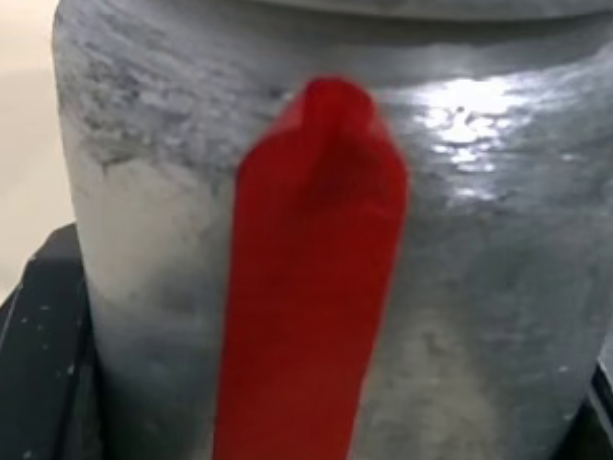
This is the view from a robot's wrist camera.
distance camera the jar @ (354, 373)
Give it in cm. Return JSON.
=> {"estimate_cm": 5.7}
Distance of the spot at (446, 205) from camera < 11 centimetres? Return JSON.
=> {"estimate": true}
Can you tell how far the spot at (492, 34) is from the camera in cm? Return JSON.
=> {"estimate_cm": 5.3}
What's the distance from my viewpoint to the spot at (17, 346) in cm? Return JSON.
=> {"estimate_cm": 6.6}
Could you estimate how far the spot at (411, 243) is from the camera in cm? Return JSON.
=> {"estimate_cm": 5.4}
